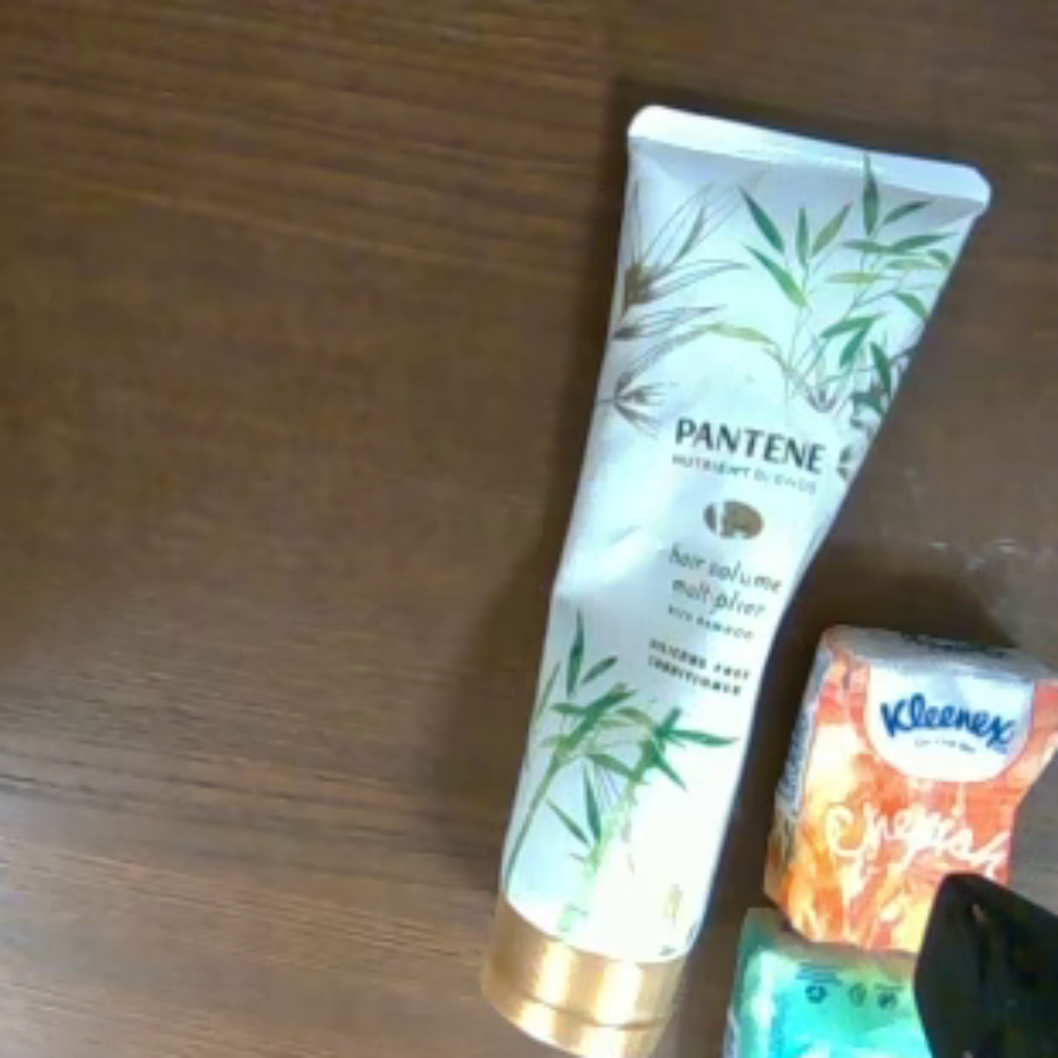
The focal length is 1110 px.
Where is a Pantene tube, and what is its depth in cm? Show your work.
Location: (793, 237)
Endpoints: (635, 1055), (813, 141)
Size in pixels = √((813 − 635)² + (1055 − 141)²) = 931 px
True size ≈ 21.3 cm
Depth = focal length × true size / size in pixels = 1110 × 21.3 / 931 = 25.4 cm
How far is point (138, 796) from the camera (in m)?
0.31
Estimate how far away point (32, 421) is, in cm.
28.7
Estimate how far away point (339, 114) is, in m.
0.26
